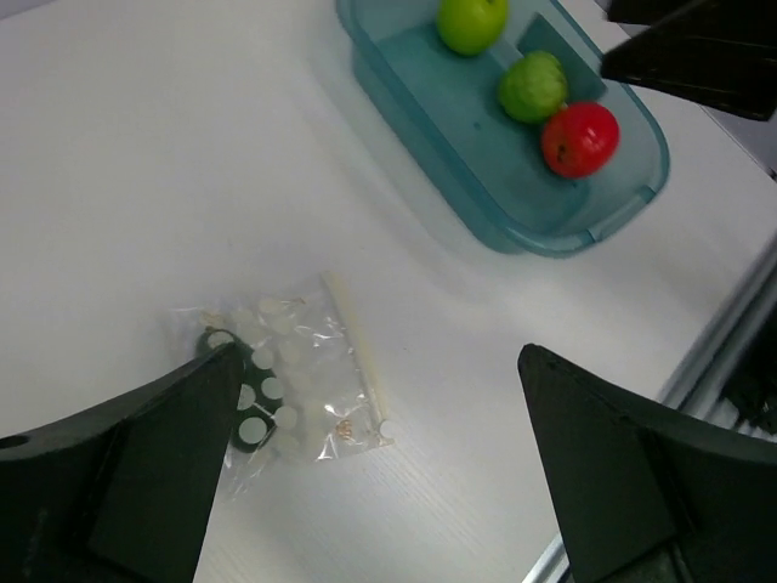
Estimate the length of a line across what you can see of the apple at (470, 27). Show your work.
True size ~ 7.6 cm
Opposite edges: (437, 27), (504, 27)
Size in the image = 504 - 437 = 67 px
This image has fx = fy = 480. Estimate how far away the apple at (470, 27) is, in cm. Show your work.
Distance from the camera = focal length * true size / size in the image = 480 * 7.6 / 67 = 54.4 cm
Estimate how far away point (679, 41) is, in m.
0.221
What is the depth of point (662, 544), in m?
0.074
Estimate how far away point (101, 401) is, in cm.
37.1
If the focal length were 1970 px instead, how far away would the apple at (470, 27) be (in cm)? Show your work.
Distance from the camera = focal length * true size / size in the image = 1970 * 7.6 / 67 = 223.5 cm
